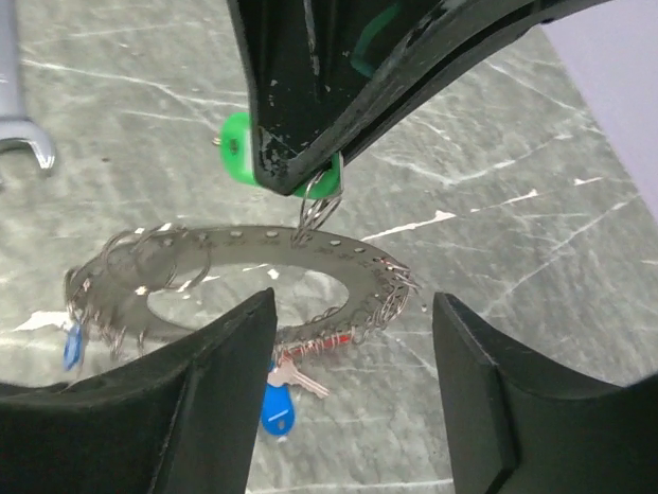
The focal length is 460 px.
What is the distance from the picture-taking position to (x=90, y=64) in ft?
1.175

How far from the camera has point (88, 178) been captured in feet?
1.065

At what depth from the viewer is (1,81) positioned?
326 millimetres

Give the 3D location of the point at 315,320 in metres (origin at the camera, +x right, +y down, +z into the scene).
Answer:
(-0.009, 0.051, 0.323)

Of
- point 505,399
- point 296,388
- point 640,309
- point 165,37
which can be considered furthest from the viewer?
point 640,309

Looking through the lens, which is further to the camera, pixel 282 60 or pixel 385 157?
pixel 385 157

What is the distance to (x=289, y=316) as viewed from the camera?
1.078ft

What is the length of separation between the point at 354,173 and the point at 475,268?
0.134m

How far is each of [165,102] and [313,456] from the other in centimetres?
27.9

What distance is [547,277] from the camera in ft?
1.365

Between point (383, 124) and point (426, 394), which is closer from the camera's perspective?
point (383, 124)

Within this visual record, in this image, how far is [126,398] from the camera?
0.067 metres

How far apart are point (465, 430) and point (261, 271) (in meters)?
0.251

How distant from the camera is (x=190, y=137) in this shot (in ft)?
1.179

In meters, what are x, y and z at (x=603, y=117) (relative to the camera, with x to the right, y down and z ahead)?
(0.339, -0.161, 0.536)

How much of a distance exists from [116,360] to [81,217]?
0.318 feet

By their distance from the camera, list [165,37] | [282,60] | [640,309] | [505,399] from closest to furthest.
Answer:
1. [505,399]
2. [282,60]
3. [165,37]
4. [640,309]

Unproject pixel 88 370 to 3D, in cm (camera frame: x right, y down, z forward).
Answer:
(-13.9, 7.2, 28.1)

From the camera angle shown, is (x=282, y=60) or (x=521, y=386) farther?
(x=282, y=60)

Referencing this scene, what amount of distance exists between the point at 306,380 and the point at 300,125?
230 mm

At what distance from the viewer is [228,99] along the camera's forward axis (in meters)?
0.384

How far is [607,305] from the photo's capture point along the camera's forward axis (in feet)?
1.399

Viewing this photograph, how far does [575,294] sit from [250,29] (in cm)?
41.0
